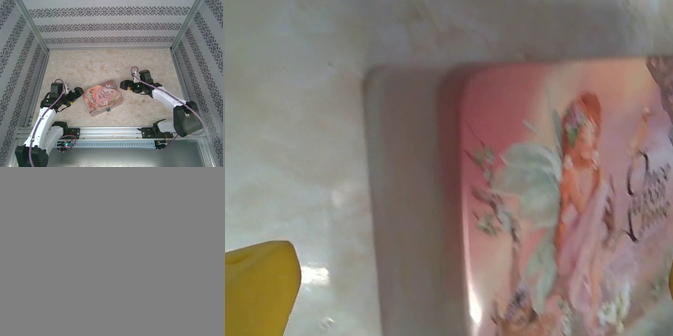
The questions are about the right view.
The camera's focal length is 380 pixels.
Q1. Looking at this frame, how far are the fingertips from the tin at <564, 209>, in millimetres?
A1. 91

